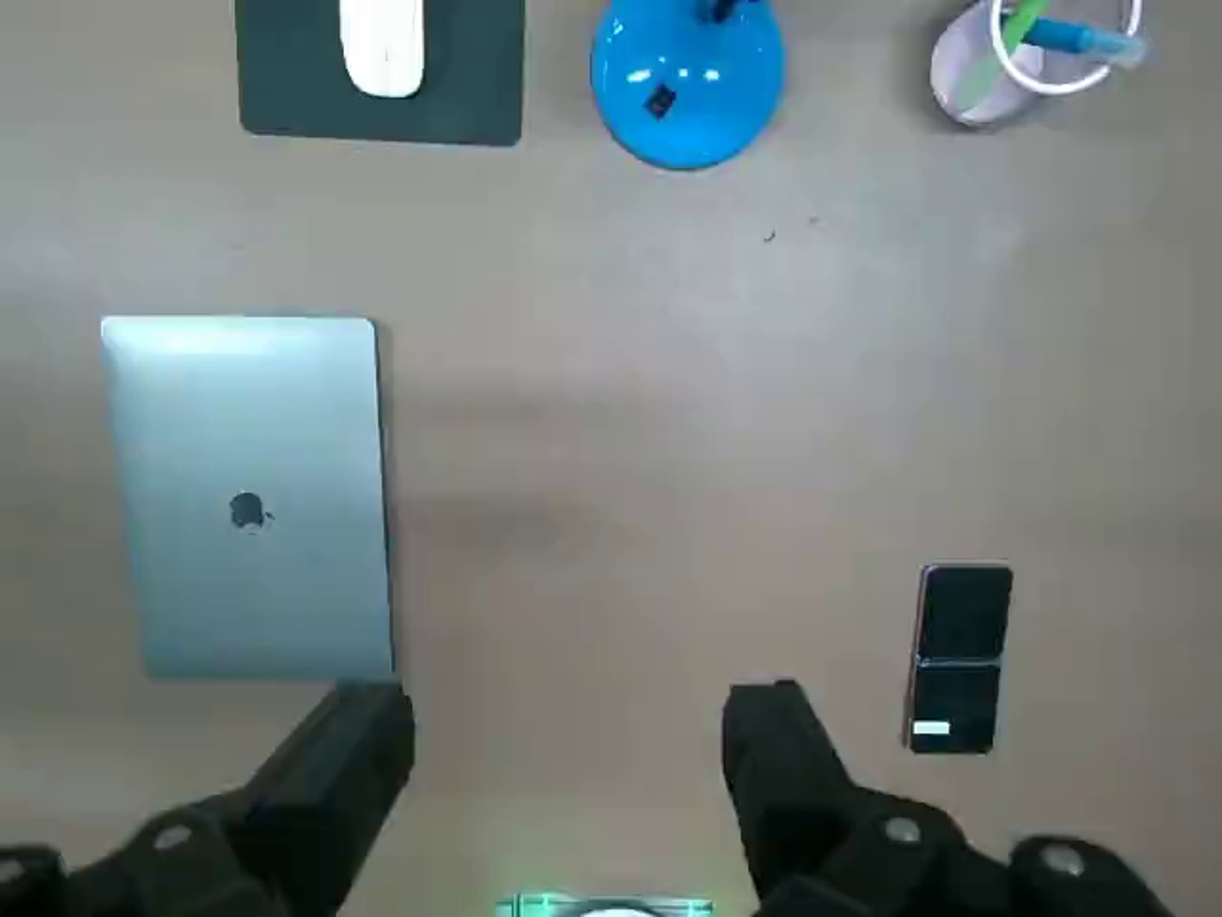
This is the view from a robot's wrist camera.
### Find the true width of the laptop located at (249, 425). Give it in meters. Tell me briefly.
roughly 0.214 m

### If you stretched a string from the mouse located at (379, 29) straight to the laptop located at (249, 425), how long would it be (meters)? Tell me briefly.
Around 0.308 m.

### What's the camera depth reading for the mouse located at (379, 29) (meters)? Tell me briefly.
About 0.507 m from the camera.

